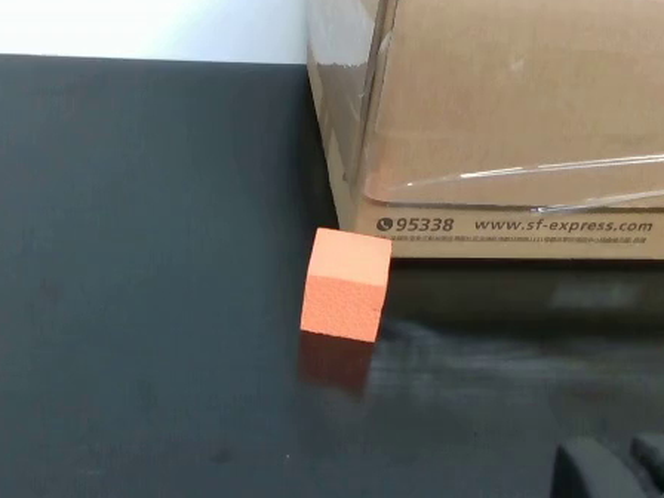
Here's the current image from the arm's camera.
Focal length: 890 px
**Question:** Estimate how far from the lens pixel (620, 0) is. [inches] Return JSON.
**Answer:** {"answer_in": 15.7}

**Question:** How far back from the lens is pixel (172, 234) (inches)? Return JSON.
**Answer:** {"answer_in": 18.9}

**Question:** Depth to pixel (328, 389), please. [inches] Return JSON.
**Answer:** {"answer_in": 16.0}

